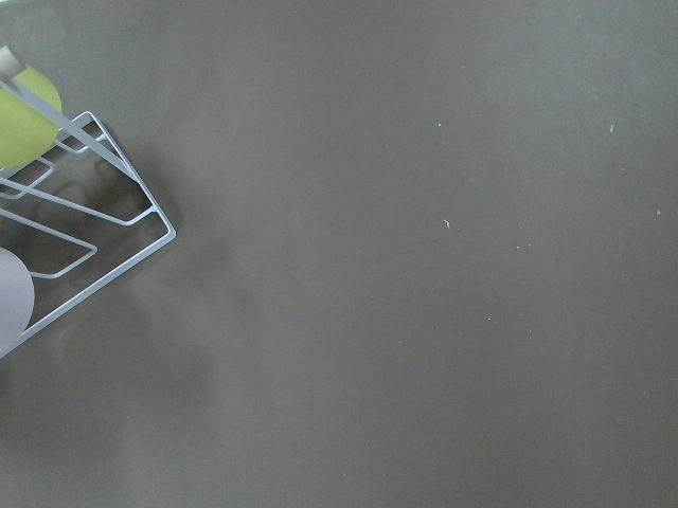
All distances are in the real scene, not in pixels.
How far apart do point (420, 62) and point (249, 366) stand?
0.981 ft

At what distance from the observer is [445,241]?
1.340ft

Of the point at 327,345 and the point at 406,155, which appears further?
the point at 406,155

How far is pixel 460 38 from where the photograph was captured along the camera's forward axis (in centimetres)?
43.9

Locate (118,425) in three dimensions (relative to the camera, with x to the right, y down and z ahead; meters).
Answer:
(-0.174, 0.133, 0.387)

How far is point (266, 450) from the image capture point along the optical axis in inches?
15.05

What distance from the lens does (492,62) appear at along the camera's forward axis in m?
0.434

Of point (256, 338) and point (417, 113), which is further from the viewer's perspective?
point (417, 113)

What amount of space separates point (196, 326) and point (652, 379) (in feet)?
1.199

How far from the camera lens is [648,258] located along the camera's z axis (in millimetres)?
404

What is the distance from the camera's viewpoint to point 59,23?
446mm

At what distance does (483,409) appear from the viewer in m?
0.386

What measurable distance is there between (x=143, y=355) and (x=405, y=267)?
0.223m

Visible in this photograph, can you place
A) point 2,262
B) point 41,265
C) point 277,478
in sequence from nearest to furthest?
point 2,262 < point 277,478 < point 41,265

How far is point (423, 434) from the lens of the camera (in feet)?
1.257

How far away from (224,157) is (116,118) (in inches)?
4.04

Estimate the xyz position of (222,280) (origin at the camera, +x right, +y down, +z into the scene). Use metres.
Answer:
(-0.096, 0.020, 0.405)

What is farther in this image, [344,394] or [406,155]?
[406,155]

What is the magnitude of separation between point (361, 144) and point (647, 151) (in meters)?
0.244

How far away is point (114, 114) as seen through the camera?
1.411 feet

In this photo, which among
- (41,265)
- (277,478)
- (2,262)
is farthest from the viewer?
(41,265)

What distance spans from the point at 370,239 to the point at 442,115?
0.126m

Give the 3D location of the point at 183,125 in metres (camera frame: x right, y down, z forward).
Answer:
(-0.135, -0.114, 0.428)
